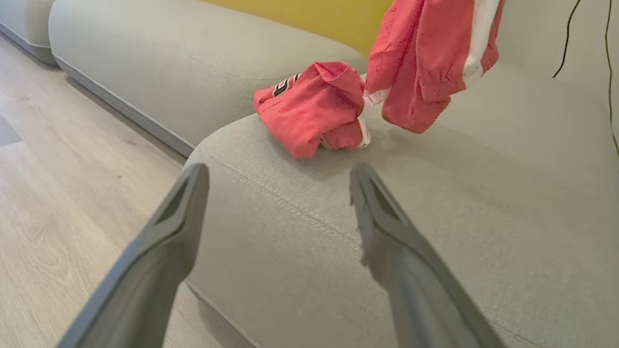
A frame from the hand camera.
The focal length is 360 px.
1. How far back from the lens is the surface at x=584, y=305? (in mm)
342
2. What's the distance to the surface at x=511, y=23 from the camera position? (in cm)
129.7
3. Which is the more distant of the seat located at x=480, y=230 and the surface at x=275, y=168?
surface at x=275, y=168
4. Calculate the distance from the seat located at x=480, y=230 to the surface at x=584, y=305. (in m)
0.104
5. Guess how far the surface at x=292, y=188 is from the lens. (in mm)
435
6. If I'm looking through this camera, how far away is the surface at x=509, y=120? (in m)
0.676
